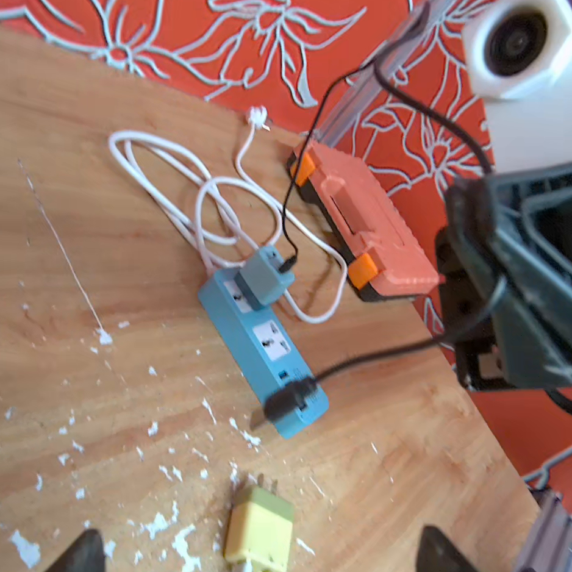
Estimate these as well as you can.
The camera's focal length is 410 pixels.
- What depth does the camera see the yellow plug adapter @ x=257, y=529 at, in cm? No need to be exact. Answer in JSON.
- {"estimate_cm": 28}
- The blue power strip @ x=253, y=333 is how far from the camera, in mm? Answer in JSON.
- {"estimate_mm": 377}
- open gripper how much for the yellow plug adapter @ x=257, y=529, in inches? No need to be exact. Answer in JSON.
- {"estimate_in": 2}
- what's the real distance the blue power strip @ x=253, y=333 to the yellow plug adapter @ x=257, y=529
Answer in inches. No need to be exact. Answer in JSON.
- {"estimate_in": 6}
